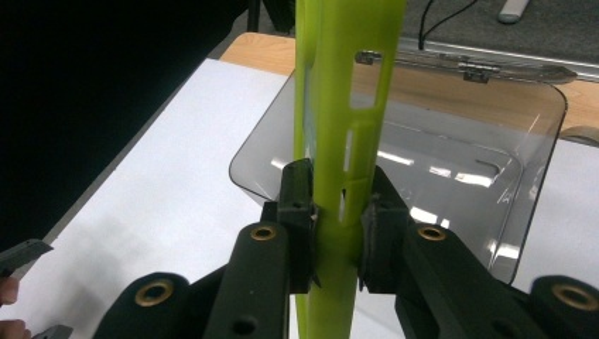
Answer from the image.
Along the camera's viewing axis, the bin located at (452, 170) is 317 mm out.
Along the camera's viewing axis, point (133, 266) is 388 mm out.
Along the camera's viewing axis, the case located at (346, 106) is 68 mm out.
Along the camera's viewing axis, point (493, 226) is 280 mm out.
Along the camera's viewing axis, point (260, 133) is 305 mm out.
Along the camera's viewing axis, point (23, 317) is 405 mm out.
